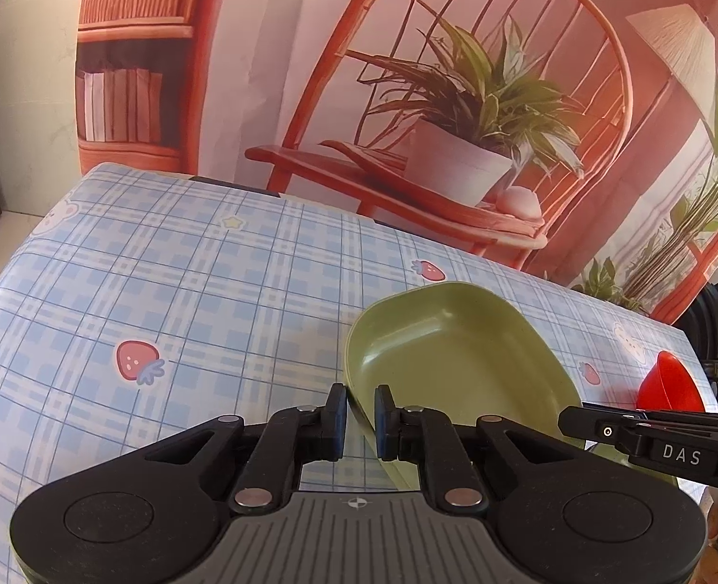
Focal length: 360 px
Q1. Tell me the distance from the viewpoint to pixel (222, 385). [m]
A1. 0.173 m

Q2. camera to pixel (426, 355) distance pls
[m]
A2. 0.199 m

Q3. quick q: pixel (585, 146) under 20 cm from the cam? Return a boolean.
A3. false

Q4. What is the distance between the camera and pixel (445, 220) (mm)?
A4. 487 mm

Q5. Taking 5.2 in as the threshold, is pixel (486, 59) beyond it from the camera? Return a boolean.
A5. true

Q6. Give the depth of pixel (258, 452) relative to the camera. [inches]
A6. 2.9 in

